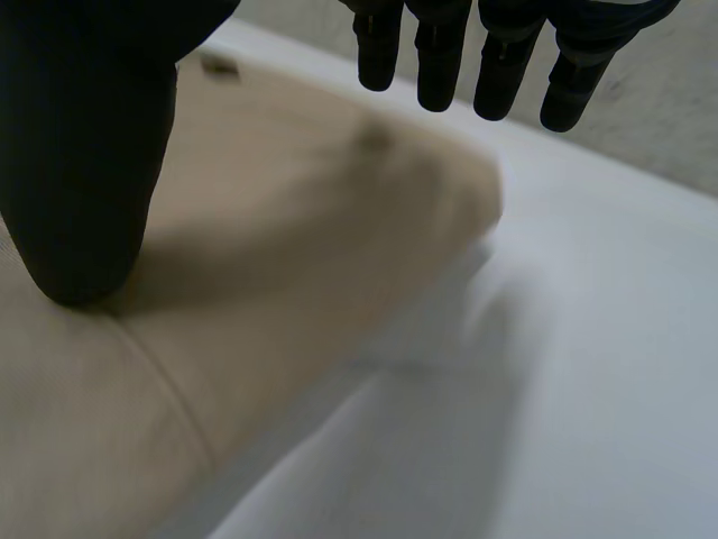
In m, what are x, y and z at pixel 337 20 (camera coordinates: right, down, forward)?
(-0.028, -0.389, 0.697)

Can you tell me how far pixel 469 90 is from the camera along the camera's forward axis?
0.62 m

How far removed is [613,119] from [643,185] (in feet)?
0.31

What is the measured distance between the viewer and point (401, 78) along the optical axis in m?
0.66

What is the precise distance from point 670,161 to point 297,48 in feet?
1.80

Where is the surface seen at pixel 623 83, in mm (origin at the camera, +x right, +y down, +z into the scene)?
(314, -213, 513)

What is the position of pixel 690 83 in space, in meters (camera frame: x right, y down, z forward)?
(0.366, -0.199, 0.478)

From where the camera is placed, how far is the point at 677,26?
0.47 metres

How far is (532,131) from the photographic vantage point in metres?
0.57

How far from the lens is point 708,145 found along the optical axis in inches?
19.20

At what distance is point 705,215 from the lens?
470 millimetres

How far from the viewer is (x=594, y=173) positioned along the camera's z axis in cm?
50.8

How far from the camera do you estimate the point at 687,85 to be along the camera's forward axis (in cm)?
48.1

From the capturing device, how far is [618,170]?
52.0 centimetres

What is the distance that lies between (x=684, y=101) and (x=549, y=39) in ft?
0.55

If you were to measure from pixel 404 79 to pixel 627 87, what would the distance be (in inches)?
11.71
